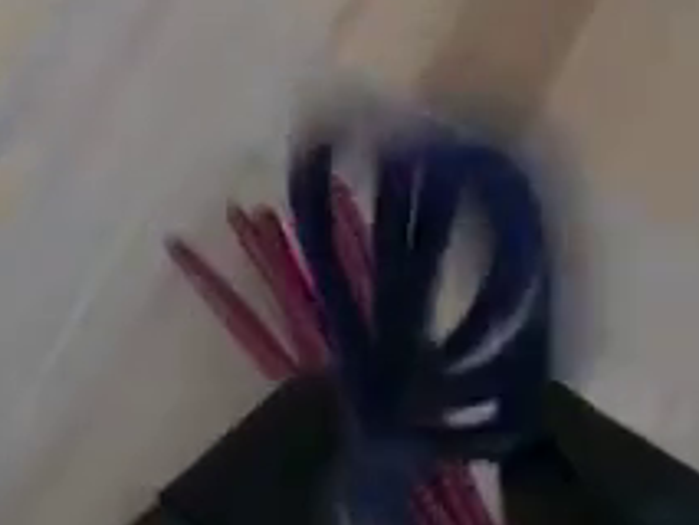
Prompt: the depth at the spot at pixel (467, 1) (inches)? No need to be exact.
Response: 10in

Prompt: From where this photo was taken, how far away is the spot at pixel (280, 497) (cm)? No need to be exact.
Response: 8cm

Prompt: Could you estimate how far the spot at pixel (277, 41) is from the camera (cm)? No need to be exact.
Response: 24cm

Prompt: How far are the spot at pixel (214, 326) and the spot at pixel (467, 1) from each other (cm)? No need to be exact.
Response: 9cm

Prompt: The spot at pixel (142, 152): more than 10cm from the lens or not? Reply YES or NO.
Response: YES

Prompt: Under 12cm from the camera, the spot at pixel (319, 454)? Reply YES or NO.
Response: YES

